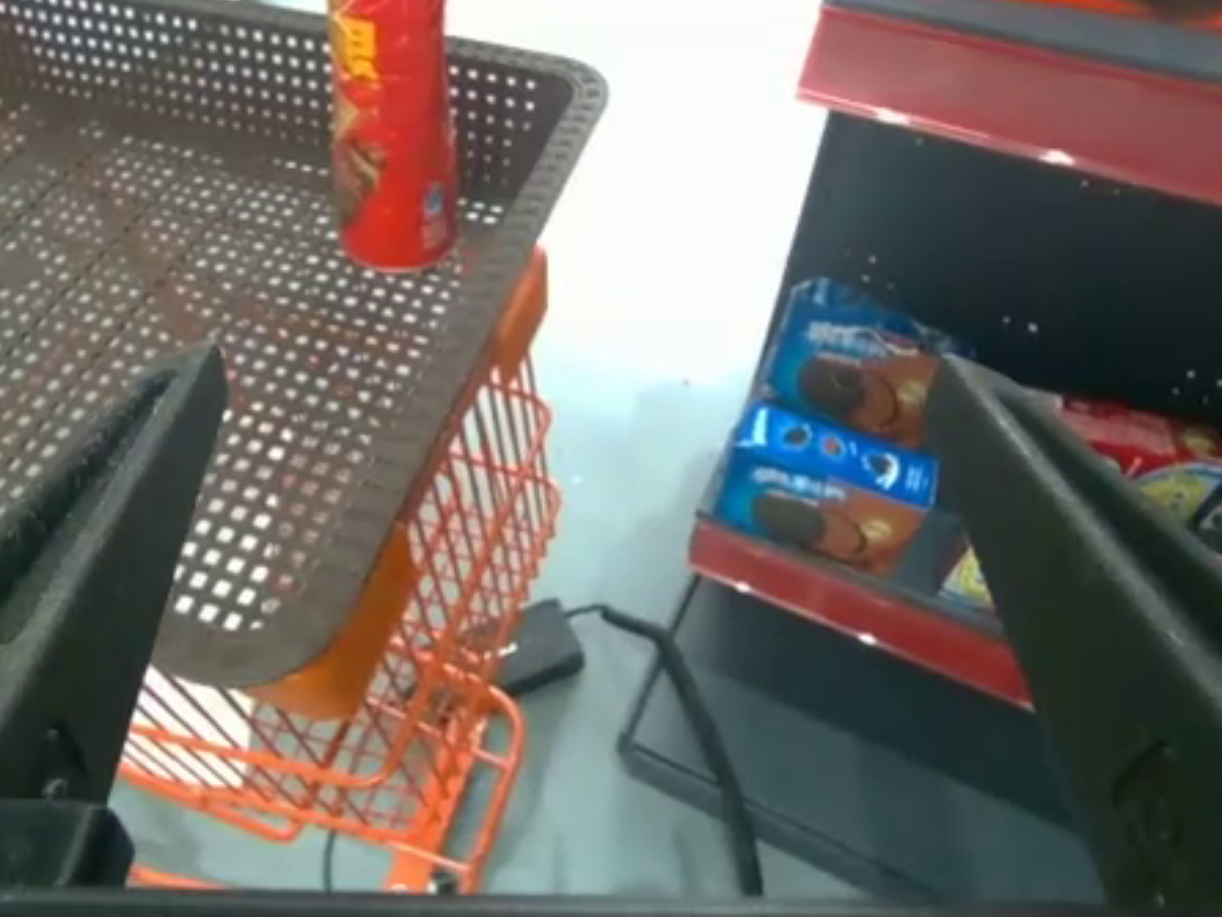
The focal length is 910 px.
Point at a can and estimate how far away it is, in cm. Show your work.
Location: (389, 89)
Edge pixels: (334, 100), (447, 95)
Size in pixels = sqrt((447 - 334)**2 + (100 - 95)**2) = 113 px
True size ~ 4.9 cm
Distance = focal length * true size / size in pixels = 910 * 4.9 / 113 = 39.5 cm
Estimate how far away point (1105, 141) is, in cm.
36.3
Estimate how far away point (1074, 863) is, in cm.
88.0
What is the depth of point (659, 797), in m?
1.016
